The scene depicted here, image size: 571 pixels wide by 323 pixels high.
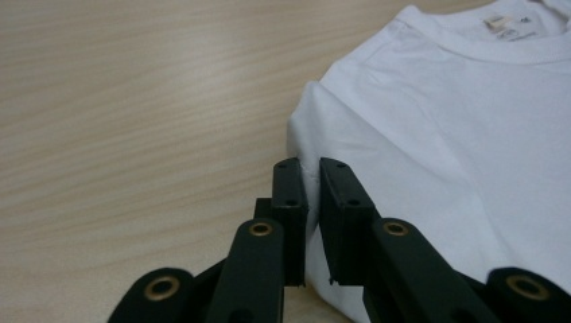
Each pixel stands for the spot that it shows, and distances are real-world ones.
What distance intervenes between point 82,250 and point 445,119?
189 millimetres

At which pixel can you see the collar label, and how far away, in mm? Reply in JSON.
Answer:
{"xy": [500, 23], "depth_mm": 225}

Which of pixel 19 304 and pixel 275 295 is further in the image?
pixel 19 304

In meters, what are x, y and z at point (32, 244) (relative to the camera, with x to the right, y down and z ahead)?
(-0.103, 0.034, 0.118)

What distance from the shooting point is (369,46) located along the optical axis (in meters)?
0.20

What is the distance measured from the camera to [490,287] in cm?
5.7

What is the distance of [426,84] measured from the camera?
182 mm

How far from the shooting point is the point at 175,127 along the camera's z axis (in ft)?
0.52

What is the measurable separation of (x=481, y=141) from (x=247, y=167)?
125mm

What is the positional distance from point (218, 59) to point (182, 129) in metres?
0.06

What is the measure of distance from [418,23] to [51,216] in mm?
261

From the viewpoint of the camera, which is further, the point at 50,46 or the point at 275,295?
the point at 50,46

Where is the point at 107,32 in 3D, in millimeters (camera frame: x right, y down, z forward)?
(-127, -92, 207)

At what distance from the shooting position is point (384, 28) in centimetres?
21.7

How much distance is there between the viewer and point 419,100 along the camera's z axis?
17.3 centimetres

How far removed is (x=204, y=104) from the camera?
168 millimetres

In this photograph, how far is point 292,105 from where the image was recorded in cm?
16.8

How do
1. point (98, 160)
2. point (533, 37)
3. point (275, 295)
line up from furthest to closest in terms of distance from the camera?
point (533, 37)
point (98, 160)
point (275, 295)
